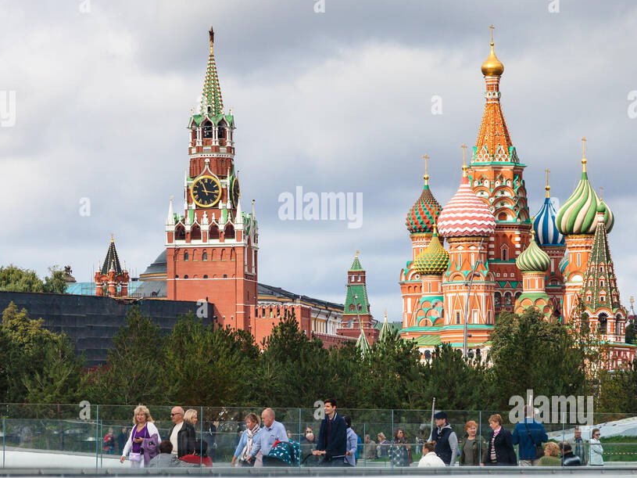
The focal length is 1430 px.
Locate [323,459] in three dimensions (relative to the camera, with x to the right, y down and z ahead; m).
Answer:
(0.09, 4.05, 26.36)

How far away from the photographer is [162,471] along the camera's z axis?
2518cm

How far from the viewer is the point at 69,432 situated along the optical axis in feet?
98.3

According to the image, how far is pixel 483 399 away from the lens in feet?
226

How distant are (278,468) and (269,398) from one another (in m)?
47.2

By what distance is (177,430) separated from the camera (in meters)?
25.7

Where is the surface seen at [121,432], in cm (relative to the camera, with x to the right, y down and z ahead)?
(-396, 388, 2882)

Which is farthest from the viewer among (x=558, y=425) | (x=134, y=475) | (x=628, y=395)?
(x=628, y=395)

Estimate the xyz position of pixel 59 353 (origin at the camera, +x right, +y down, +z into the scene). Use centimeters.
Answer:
(-1435, 631, 7931)

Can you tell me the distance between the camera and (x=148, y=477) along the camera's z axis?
2485cm

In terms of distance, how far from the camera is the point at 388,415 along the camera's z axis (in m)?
33.0

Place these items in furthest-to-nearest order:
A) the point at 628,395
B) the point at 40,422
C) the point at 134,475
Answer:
the point at 628,395, the point at 40,422, the point at 134,475

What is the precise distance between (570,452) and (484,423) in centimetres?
373

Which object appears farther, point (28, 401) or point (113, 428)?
point (28, 401)

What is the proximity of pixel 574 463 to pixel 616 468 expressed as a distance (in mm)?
1412

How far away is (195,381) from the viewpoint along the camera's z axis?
70232 mm

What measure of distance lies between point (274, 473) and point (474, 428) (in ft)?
14.4

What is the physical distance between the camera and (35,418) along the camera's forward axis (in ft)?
102

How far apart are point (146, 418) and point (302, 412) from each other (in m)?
7.98

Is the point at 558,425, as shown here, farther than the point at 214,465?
Yes

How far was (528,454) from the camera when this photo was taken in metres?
27.9

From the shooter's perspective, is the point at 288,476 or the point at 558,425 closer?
the point at 288,476

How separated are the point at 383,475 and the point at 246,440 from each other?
8.56 feet
